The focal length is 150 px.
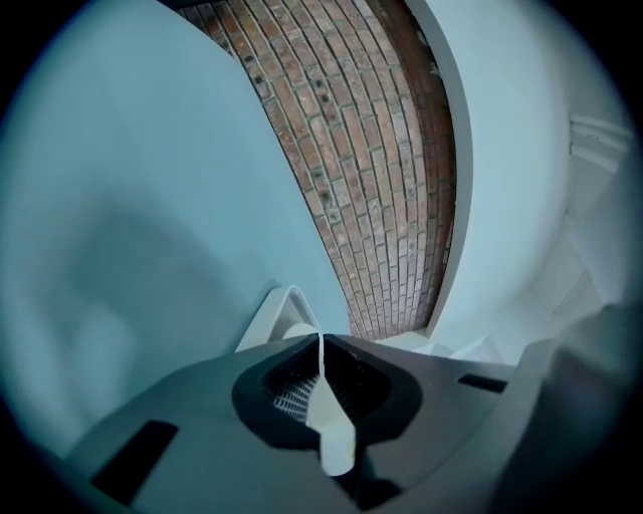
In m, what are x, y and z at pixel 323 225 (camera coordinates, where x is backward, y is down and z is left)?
(-0.694, -0.157, -0.005)

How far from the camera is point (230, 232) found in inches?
5.93

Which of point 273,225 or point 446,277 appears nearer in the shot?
point 273,225

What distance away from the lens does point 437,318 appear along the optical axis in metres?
1.061

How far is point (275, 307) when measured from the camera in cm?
14.7

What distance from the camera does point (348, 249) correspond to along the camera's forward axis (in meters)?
0.782

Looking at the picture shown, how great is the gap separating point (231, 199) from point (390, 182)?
634 millimetres

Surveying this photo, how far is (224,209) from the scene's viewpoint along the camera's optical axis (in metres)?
0.149

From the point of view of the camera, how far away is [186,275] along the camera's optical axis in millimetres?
88

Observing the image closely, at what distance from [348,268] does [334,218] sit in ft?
1.045

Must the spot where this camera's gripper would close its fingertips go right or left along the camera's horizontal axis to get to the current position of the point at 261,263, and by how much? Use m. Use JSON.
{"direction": "left", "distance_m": 0.087}

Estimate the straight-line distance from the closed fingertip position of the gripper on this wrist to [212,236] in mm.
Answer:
135

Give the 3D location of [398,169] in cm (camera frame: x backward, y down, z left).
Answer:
(-54.5, -38.0, -32.2)

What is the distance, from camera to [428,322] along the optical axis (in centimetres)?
134.6

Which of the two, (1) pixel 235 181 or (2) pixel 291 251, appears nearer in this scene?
(1) pixel 235 181

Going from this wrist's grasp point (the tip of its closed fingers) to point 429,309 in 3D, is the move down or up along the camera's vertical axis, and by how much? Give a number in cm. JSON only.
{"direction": "down", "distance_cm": 41.4}

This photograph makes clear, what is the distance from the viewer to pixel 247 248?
0.566ft

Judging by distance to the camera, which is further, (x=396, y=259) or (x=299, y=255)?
(x=396, y=259)

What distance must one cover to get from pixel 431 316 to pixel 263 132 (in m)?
1.728

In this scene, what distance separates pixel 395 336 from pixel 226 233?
1.846m

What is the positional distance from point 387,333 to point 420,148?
5.192 feet

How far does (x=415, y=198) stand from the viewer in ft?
2.027

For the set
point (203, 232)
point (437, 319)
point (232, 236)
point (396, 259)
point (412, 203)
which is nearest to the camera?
point (203, 232)

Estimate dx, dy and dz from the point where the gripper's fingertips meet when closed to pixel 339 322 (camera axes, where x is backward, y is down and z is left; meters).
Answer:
(-0.448, 0.194, -0.058)

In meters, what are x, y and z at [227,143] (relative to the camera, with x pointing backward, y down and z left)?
(-0.175, -0.177, 0.143)

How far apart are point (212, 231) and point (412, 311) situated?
147.7 cm

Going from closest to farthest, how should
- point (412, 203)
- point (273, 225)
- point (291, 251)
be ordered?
point (273, 225)
point (291, 251)
point (412, 203)
